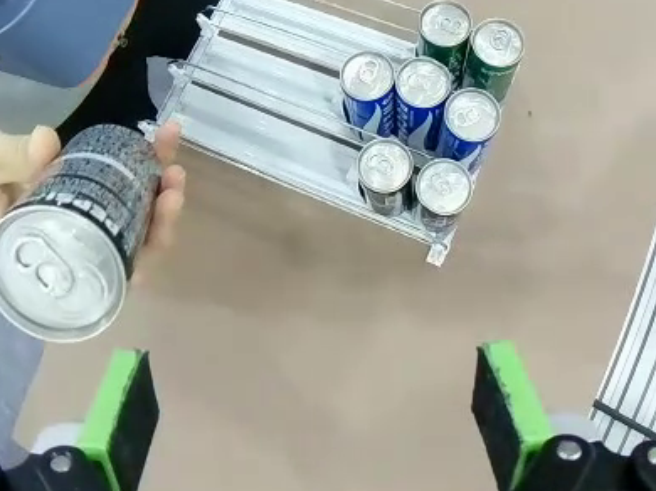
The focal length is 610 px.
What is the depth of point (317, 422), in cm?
60.9
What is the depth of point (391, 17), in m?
0.721
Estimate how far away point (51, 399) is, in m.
0.648
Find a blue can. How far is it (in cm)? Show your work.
Pixel: (423, 84)
Endpoints: (398, 97), (443, 109)
Span in the image = √((443 - 398)² + (109 - 97)²) = 47 px
Actual span ≈ 4.4 cm
Depth = focal length × actual span / span in the image = 610 × 4.4 / 47 = 57.1 cm
